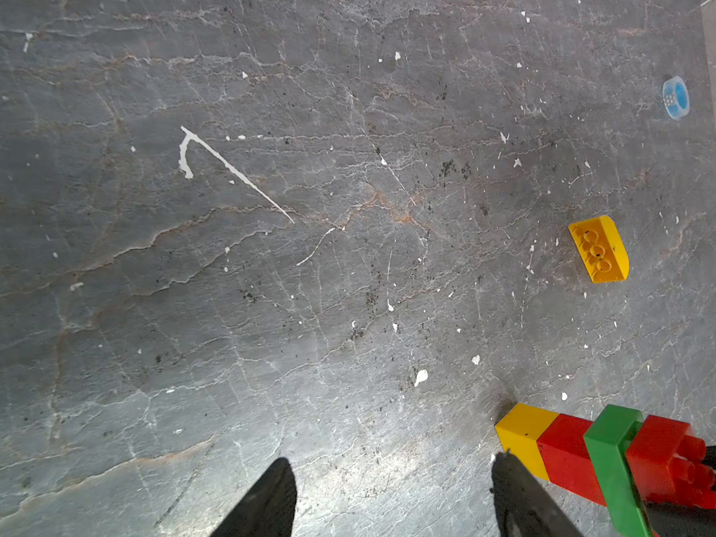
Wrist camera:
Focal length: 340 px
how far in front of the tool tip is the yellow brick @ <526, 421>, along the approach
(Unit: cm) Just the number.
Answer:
12.2
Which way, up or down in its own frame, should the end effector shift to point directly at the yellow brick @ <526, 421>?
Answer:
down
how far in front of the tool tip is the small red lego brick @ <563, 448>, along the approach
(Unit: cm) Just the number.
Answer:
8.8
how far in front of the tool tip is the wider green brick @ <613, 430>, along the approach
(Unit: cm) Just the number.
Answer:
7.4
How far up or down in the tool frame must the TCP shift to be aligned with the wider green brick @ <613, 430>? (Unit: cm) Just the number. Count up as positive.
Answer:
-6.4
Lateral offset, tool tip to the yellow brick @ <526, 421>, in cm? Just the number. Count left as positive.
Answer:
-9.8
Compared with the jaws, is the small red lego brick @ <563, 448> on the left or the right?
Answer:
right
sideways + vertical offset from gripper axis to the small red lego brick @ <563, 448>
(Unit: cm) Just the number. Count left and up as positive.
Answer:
(-10.7, -9.5)
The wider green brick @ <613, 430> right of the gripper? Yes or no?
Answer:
yes
